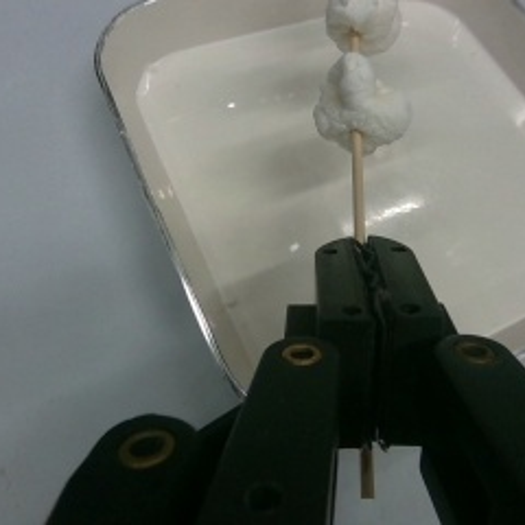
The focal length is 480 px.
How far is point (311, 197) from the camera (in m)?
0.151
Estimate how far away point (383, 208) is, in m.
0.152
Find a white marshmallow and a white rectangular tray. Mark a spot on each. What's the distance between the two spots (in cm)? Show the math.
White marshmallow: pixel (362, 106), depth: about 9.8 cm
White rectangular tray: pixel (521, 191), depth: about 16.2 cm
Difference in the image plane: about 6.1 cm
Depth difference = 16.2 - 9.8 = 6.4 cm
Straight-line distance = sqrt(difference in the image plane^2 + depth difference^2) = sqrt(6.1^2 + 6.4^2) = 8.8 cm
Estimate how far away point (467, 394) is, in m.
0.061
